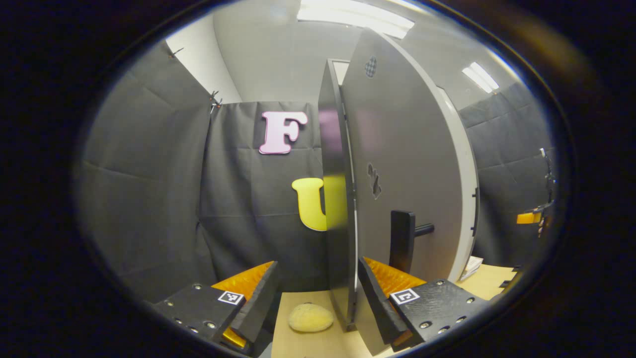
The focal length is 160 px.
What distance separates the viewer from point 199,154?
2.272 ft

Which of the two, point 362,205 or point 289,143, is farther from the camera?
point 289,143

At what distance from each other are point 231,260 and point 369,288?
82.5 centimetres

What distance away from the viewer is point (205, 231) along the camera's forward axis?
24.95 inches

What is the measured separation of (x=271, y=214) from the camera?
77.6 cm

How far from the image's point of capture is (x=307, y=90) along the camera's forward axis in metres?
2.172

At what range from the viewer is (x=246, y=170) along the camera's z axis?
79.4 cm

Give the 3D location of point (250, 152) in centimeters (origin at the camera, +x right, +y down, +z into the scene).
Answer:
(-37.8, -18.6, 82.4)

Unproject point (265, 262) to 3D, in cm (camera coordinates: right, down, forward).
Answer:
(-27.4, 47.6, 70.3)

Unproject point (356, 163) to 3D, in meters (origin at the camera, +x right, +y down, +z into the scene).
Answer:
(0.083, -0.046, 0.331)

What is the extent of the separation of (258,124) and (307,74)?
164.6 cm

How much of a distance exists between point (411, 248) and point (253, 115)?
3.501ft

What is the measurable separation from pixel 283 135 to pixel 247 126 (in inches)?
9.62

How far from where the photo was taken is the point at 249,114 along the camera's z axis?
2.873 ft

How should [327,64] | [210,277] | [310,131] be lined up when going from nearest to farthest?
[327,64] → [210,277] → [310,131]

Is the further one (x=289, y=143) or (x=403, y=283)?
(x=289, y=143)

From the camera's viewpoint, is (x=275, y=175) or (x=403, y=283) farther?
(x=275, y=175)

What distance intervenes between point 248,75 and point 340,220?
2.462 metres

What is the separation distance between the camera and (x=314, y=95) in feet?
7.632

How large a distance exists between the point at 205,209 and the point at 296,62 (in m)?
2.156

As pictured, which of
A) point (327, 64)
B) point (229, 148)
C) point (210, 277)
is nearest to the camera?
point (327, 64)

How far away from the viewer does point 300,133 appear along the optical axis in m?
0.923

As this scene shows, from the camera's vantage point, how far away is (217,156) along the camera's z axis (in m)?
0.760
